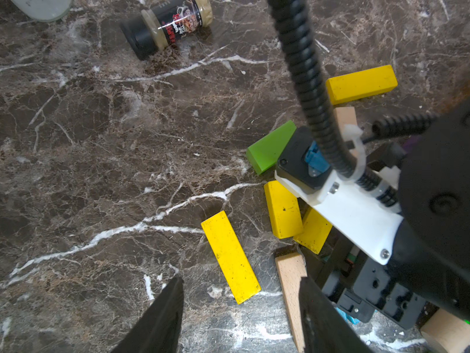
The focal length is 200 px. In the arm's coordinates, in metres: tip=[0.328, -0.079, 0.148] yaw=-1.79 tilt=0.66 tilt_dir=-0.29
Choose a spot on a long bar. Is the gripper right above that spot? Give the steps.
Long bar: at (229, 256)
Spot straight below the gripper: (235, 247)
Offset right in the image ≈ -0.006 m
Offset up in the image ≈ -0.009 m
Image right, in the arm's axes = (cos(yaw), sin(yaw)) = (cos(-1.79), sin(-1.79)) = (-0.217, -0.976)
Image up, in the arm's axes = (-sin(yaw), cos(yaw)) = (0.976, -0.217)
Move = offset right * image right + offset up * image up = -0.006 * (-0.217, -0.976) + (-0.009) * (0.976, -0.217) = (-0.007, 0.008) m
Goal = tip + move = (0.328, -0.079) + (-0.007, 0.008) = (0.321, -0.071) m
Length of the move = sqrt((-0.007)^2 + 0.008^2) = 0.011 m
Lined up (within 0.02 m)? 0.011 < 0.02, so yes
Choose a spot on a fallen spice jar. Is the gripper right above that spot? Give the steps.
Fallen spice jar: at (169, 27)
Spot straight below the gripper: (235, 247)
Offset right in the image ≈ -0.079 m
Offset up in the image ≈ 0.235 m
Image right, in the arm's axes = (cos(yaw), sin(yaw)) = (cos(-1.79), sin(-1.79)) = (-0.217, -0.976)
Image up, in the arm's axes = (-sin(yaw), cos(yaw)) = (0.976, -0.217)
Move = offset right * image right + offset up * image up = -0.079 * (-0.217, -0.976) + 0.235 * (0.976, -0.217) = (0.247, 0.026) m
Goal = tip + move = (0.328, -0.079) + (0.247, 0.026) = (0.575, -0.053) m
Length of the move = sqrt(0.247^2 + 0.026^2) = 0.248 m
Lined up (within 0.02 m)? 0.248 >= 0.02, so no
